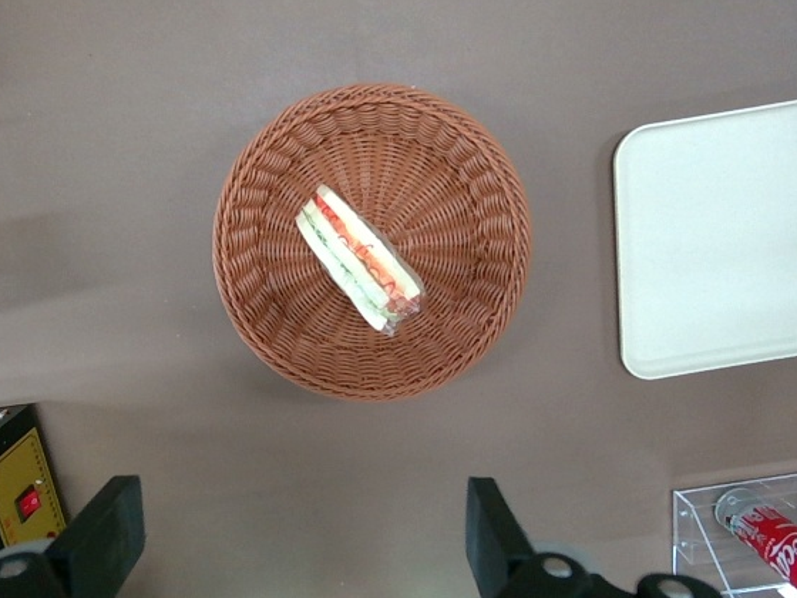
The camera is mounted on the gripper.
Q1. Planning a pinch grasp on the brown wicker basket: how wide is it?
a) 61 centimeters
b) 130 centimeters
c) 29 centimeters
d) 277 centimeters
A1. c)

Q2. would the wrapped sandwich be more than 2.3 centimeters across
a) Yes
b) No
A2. a)

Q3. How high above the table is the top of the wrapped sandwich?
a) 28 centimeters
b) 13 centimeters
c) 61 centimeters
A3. b)

